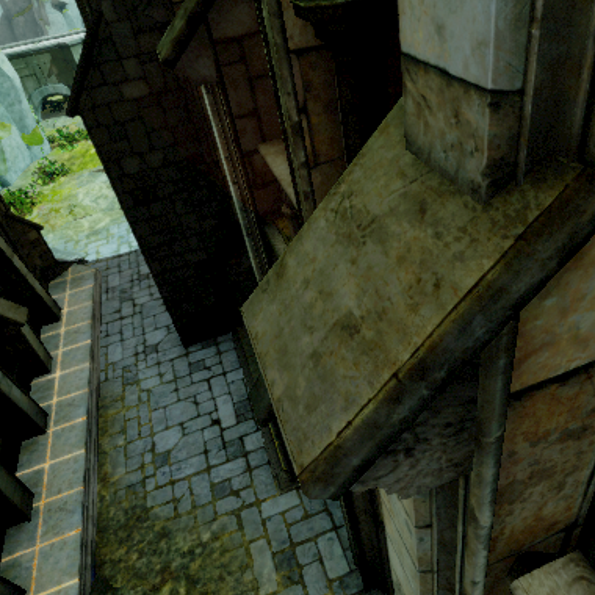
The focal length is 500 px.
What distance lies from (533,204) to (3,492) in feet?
42.8

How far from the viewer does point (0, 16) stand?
5986 cm

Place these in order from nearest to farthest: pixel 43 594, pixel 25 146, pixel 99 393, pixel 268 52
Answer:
pixel 268 52 < pixel 43 594 < pixel 99 393 < pixel 25 146

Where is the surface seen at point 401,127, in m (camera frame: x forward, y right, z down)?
(1.71, 0.37, -0.59)

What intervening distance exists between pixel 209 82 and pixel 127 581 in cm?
1002

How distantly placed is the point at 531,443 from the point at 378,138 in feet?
4.20

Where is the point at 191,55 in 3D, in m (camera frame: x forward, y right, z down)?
(6.14, -1.25, -2.94)

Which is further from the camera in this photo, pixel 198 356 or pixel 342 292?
pixel 198 356

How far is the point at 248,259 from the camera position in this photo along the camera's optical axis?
12047 mm

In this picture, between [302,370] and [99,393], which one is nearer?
[302,370]

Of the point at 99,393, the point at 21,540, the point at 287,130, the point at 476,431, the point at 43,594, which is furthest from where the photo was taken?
the point at 99,393

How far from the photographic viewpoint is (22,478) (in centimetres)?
1307

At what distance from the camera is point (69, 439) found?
13.8 m

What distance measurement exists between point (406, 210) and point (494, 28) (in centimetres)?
59

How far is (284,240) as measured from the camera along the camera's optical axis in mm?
7258

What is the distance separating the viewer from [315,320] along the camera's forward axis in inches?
66.0

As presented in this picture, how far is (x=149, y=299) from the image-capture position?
18.6 metres

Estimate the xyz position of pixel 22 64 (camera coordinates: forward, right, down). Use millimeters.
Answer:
(36377, -19124, -16384)

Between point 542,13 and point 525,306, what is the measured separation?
0.67 meters

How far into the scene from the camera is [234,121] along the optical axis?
6.71 meters

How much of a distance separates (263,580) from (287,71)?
9.86 m

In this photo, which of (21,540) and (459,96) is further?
(21,540)

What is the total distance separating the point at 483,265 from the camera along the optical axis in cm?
122
